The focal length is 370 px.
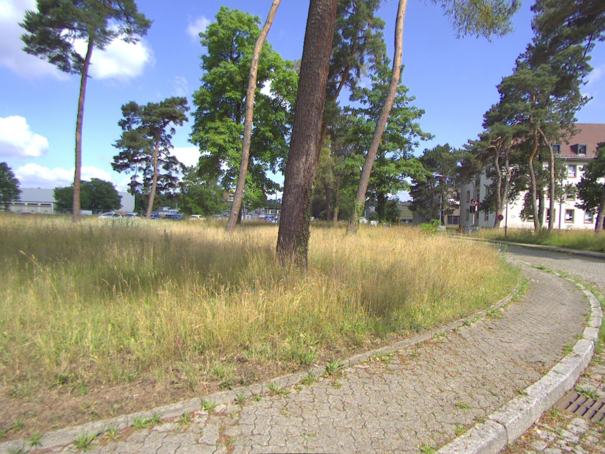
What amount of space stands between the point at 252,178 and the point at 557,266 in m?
23.2

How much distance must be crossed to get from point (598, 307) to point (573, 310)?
1.18 m

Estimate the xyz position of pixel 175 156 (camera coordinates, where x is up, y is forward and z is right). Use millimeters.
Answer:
(7632, 41717, -14294)

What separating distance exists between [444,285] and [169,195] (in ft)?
143

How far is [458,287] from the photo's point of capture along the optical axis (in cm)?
649

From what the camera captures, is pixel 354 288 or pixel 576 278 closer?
pixel 354 288

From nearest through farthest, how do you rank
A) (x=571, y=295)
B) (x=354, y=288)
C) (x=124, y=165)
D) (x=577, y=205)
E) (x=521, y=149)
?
1. (x=354, y=288)
2. (x=571, y=295)
3. (x=124, y=165)
4. (x=521, y=149)
5. (x=577, y=205)

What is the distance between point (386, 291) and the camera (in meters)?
5.40

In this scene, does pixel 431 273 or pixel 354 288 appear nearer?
pixel 354 288

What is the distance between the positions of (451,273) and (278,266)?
128 inches

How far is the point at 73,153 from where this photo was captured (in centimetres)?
2805

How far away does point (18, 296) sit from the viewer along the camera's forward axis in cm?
438

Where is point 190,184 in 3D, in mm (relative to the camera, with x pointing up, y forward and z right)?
(6737, 60832, -18472)

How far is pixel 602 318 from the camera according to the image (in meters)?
6.12

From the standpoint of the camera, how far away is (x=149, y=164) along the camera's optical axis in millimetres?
40760

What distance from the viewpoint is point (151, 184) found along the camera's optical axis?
3878 centimetres

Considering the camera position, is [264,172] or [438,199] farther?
[438,199]

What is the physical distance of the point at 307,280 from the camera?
17.5 feet

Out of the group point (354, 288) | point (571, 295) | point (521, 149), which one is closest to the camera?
point (354, 288)

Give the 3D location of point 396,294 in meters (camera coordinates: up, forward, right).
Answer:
(-0.94, 5.38, 1.36)

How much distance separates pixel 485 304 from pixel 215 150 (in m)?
26.0

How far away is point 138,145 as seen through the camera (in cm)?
3588

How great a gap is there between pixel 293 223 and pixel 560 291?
587 centimetres
